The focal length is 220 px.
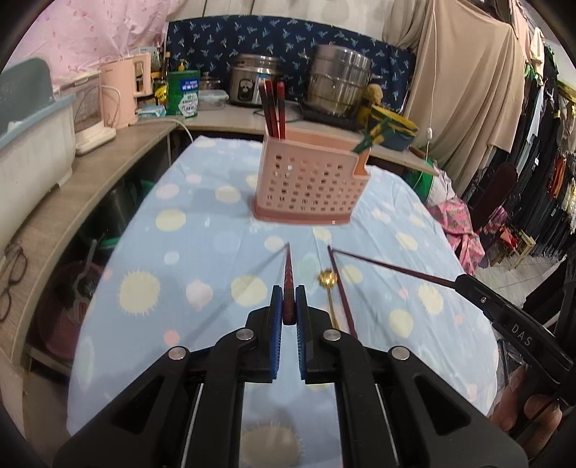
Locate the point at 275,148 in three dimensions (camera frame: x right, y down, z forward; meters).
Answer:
(-0.017, -0.115, 0.285)

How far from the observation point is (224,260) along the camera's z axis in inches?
11.71

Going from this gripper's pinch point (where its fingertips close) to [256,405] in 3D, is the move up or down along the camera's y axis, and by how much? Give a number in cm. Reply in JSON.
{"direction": "down", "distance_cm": 13.8}

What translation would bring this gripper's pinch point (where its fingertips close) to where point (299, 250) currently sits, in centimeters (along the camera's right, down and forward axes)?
(1.7, -0.9, 20.9)

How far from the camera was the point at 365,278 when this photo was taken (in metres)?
0.326

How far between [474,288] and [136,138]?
71.6cm

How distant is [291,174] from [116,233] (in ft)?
1.789

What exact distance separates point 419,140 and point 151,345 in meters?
1.481

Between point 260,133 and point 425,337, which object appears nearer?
point 425,337

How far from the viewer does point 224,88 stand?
0.979 meters

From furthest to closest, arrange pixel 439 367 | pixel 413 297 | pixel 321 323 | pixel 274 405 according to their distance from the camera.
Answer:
pixel 413 297 → pixel 439 367 → pixel 274 405 → pixel 321 323

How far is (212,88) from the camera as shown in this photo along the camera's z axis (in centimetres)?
90.7

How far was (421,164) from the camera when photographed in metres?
0.815

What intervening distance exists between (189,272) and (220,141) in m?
0.443

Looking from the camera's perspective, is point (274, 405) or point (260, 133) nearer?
point (274, 405)

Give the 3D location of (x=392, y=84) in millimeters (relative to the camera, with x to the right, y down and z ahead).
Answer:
(586, -842, 940)

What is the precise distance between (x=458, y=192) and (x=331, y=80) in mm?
1035

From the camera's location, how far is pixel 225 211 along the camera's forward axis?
36.8cm

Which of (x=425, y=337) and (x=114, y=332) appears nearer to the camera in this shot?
(x=114, y=332)

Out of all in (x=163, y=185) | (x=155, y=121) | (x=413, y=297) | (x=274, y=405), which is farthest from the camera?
(x=155, y=121)

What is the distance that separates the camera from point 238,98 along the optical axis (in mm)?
839

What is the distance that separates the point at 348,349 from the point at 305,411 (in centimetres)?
18.3

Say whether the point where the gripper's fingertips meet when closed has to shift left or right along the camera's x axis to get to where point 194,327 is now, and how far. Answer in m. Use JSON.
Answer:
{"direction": "left", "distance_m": 0.107}

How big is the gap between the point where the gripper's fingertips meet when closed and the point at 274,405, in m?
0.148

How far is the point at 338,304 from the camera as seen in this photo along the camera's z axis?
28.5cm

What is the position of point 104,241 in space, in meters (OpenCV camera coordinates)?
(-0.506, 0.022, 0.455)

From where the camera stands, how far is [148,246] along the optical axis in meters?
0.281
